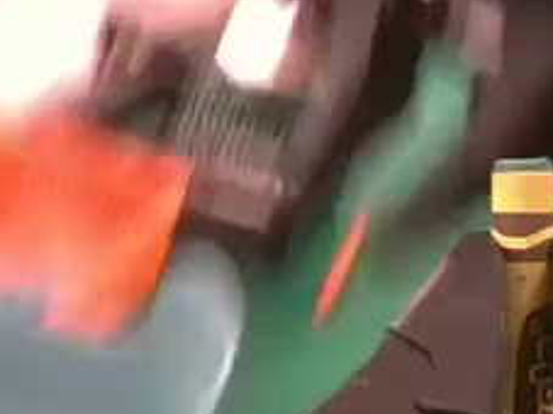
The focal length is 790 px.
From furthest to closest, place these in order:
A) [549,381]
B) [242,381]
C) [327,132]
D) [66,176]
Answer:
[66,176] > [242,381] > [327,132] > [549,381]

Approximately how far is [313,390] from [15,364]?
133mm

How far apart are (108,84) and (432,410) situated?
1.872ft

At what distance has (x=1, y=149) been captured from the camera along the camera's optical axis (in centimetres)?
48.1

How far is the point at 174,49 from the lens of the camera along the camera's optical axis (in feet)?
2.08

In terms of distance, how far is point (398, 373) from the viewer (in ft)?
0.22

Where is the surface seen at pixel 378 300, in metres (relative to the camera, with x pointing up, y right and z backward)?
(-0.053, 0.058, -0.449)

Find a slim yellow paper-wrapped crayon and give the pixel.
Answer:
(520, 295)

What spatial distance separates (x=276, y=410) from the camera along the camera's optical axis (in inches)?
15.50

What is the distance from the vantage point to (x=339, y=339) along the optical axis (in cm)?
42.7

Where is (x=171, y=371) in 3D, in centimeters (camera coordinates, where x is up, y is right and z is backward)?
(-6.1, -3.7, -31.7)

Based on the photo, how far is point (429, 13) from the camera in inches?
9.83

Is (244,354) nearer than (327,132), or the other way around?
(327,132)

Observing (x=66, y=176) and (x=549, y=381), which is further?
(x=66, y=176)

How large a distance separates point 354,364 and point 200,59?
0.31 meters

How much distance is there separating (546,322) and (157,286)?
1.232ft

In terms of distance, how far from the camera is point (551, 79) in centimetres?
20.2

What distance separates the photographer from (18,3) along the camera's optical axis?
8.833ft
